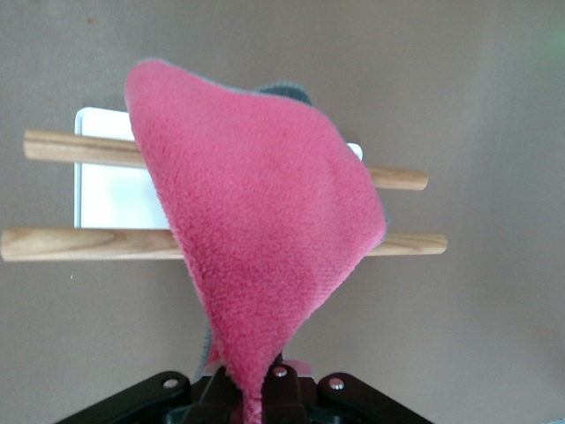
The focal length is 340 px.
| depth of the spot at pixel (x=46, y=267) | 26.1 centimetres. |
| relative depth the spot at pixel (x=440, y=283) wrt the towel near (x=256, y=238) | 25.7 centimetres. |
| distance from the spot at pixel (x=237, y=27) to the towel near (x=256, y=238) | 21.1 centimetres. |
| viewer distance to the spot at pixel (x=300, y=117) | 18.2 centimetres. |
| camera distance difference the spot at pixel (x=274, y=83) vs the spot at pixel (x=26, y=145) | 13.6 centimetres. |
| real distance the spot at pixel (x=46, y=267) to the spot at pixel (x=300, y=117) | 22.7 centimetres. |
